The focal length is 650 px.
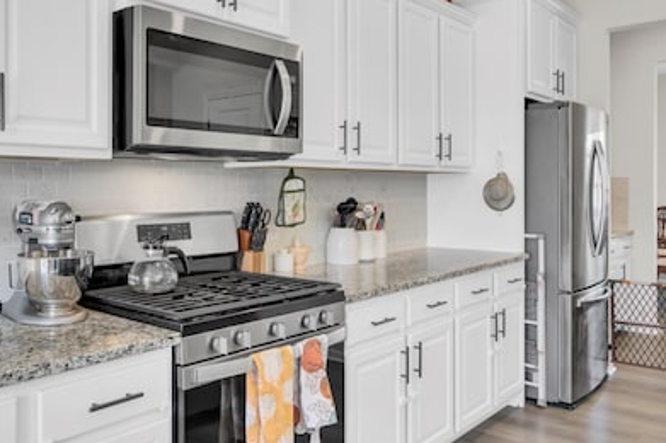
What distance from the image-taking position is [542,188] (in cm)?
387

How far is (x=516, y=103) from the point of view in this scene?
151 inches

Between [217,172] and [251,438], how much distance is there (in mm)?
1164

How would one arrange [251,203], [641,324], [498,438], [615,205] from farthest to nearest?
[615,205]
[641,324]
[498,438]
[251,203]

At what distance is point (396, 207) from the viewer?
389cm

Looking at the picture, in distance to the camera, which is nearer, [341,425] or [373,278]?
[341,425]

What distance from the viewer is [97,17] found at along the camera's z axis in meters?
1.82

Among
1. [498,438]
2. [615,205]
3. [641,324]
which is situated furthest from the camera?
[615,205]

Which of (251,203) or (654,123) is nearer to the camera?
(251,203)

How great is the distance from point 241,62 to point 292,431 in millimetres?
1225

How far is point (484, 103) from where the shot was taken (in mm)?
3926

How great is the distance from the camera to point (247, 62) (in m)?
2.23

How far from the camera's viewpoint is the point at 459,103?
3789 mm

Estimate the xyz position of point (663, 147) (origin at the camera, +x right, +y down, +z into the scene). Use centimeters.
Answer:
(430, -98, 903)

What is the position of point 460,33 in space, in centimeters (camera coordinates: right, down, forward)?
(72, -108, 380)

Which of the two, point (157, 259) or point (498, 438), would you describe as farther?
point (498, 438)

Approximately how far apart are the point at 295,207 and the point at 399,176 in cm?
105

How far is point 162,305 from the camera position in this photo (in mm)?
1851

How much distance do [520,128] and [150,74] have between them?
2.51 meters

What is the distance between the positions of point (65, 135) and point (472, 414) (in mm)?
2379

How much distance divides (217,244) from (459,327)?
1.25 meters

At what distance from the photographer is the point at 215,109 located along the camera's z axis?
83.8 inches

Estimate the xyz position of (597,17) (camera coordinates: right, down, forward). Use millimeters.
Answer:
(1775, -1385, 4603)
